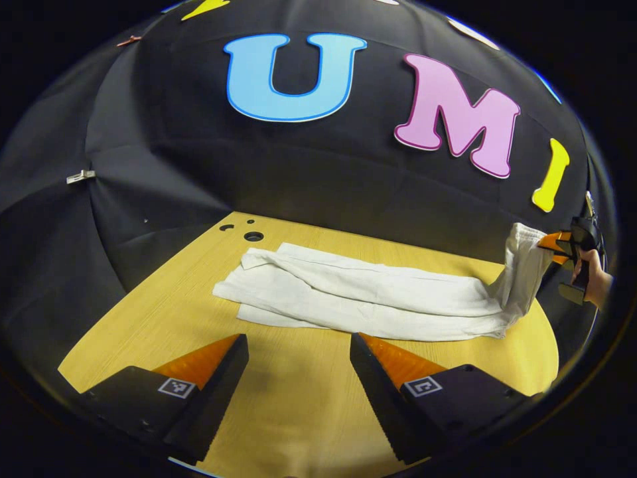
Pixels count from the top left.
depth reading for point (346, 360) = 273 mm
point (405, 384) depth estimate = 71 mm
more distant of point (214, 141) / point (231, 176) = point (231, 176)
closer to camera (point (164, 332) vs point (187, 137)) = point (164, 332)
